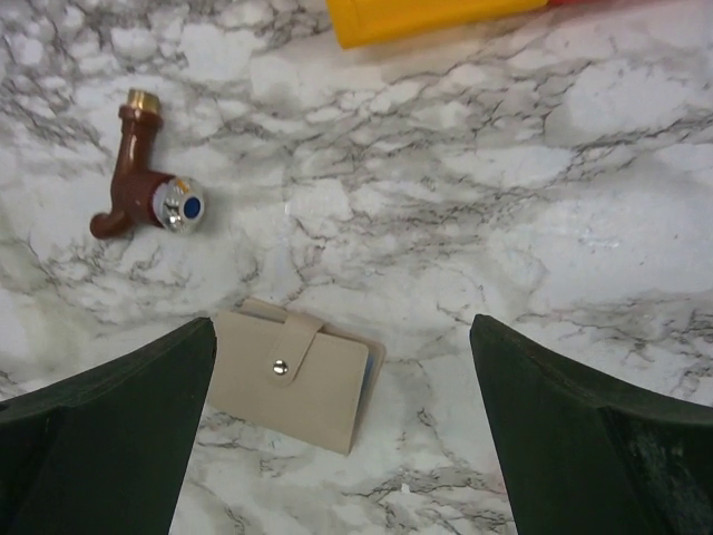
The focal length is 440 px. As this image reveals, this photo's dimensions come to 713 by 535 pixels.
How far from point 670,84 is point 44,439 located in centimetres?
32.5

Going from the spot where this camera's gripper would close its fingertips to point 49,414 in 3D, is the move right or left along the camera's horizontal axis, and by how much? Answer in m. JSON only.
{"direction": "left", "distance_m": 0.045}

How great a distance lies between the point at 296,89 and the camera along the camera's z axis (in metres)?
0.296

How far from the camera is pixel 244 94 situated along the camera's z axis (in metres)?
0.304

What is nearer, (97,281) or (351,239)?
(351,239)

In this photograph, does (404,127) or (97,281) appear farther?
(97,281)

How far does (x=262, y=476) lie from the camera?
311 millimetres

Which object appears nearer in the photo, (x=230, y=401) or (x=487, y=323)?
(x=487, y=323)

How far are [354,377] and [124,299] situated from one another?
0.188m

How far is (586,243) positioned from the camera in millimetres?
264

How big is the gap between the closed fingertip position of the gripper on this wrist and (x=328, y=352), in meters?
0.134

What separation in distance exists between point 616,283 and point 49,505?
28.2cm

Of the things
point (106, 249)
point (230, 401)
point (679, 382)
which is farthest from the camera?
point (106, 249)

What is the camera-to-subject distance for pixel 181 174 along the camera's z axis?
0.315 meters

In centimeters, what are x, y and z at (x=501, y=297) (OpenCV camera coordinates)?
(9.0, 1.7, 27.5)

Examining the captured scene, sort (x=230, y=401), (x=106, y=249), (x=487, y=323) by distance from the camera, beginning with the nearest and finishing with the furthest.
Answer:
(x=487, y=323) → (x=230, y=401) → (x=106, y=249)

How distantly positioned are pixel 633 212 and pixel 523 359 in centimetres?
20.9

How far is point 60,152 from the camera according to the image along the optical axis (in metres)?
0.335

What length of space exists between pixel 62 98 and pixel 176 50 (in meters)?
0.102

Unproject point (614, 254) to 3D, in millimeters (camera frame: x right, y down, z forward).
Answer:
(153, -9, 261)

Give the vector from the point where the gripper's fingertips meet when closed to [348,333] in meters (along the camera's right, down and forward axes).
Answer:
(-0.002, 0.023, 0.146)

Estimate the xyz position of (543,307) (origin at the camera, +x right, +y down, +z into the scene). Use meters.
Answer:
(0.114, 0.023, 0.270)

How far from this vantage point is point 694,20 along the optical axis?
0.249 metres

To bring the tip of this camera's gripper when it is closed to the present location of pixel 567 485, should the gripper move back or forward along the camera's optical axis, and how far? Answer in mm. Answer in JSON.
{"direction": "back", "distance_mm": 69}

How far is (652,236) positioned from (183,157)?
31.3 centimetres

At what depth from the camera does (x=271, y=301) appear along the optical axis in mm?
305

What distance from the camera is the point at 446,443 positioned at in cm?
28.5
